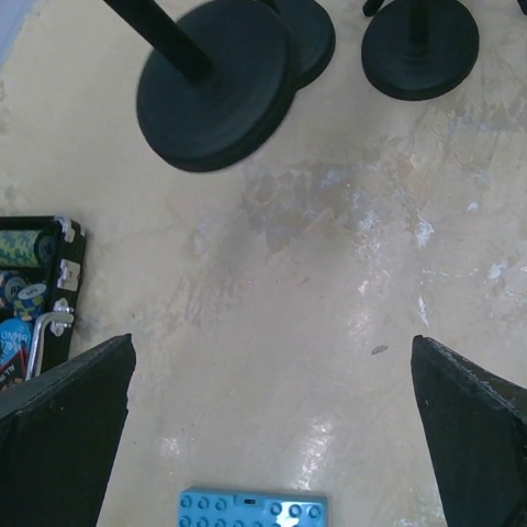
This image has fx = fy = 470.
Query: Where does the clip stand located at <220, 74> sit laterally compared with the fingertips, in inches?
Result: Probably 1.4in left.
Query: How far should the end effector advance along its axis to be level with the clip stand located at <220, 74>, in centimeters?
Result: 18.1cm more.
